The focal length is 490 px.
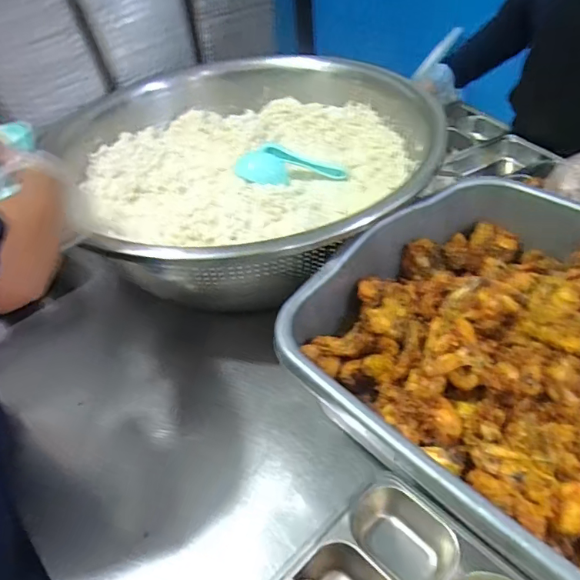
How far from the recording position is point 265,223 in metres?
0.808

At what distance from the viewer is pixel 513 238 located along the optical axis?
720 mm

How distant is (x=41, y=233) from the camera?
1.413 ft

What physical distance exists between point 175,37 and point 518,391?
105.7cm

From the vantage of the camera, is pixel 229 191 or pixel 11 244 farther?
pixel 229 191

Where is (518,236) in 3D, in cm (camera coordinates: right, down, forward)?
(33.1, -7.8, 70.8)

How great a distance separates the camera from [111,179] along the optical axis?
3.022 feet

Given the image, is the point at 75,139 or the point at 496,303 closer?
the point at 496,303

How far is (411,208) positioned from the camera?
0.661 m

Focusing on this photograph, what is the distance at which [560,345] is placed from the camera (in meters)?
0.494

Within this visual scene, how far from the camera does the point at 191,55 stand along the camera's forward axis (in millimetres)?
1163

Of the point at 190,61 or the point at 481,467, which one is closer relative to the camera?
the point at 481,467

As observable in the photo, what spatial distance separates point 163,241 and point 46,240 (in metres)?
0.360

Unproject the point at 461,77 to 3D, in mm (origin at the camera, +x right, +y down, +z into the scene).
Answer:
(399, -493, 1133)

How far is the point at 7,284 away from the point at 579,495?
19.65 inches

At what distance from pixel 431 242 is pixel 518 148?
45.1 cm

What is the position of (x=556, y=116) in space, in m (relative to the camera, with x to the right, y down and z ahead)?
(0.499, -0.325, 0.914)

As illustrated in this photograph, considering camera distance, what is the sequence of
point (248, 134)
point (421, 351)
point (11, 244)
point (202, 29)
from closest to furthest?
point (11, 244) < point (421, 351) < point (248, 134) < point (202, 29)

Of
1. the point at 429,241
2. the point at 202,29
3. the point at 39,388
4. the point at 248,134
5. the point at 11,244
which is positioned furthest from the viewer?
the point at 202,29

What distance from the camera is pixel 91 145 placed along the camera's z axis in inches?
37.69

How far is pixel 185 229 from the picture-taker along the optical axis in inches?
32.79

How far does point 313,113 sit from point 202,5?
0.387m

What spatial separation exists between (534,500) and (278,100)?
0.956m
